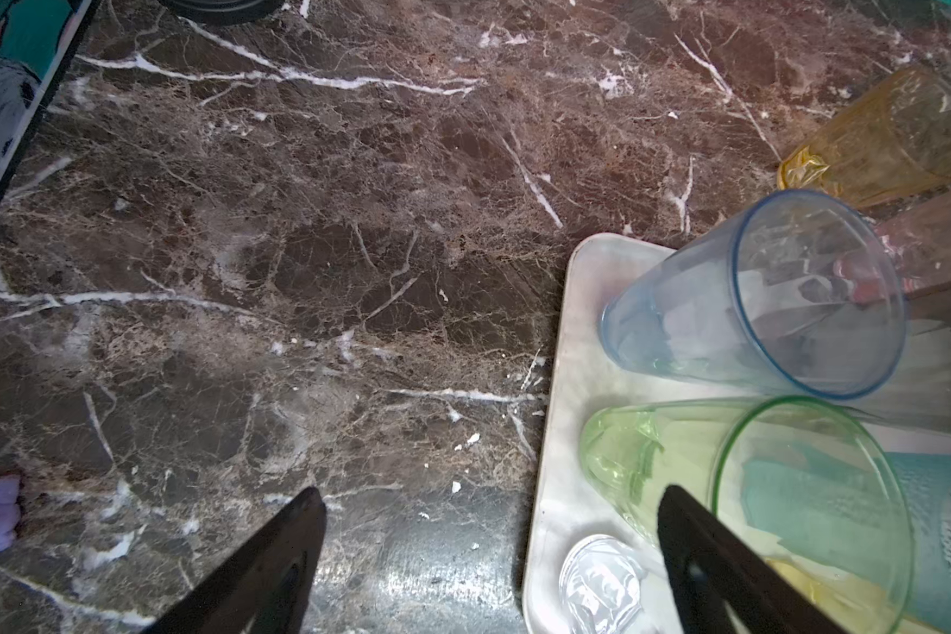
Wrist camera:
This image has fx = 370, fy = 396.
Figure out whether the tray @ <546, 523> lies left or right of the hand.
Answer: I'd say right.
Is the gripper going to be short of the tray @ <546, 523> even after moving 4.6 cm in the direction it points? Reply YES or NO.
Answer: YES.
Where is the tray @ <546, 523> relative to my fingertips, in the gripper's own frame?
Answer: It's 3.8 cm right, 14.9 cm down and 9.3 cm forward in the gripper's frame.
